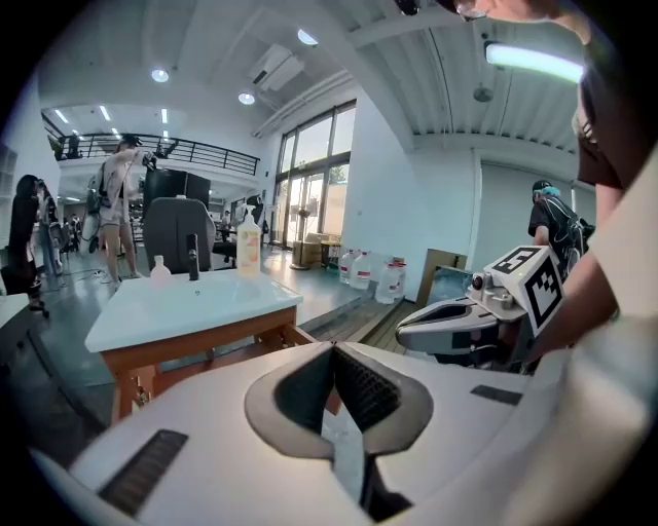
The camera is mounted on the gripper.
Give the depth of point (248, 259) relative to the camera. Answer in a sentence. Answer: Relative to the camera, point (248, 259) sits at a depth of 64.0 cm.
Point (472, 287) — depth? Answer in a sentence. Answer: From the lens, point (472, 287) is about 16.1 cm away.
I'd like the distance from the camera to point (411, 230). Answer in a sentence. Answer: Along the camera's viewing axis, point (411, 230) is 235.7 cm out.
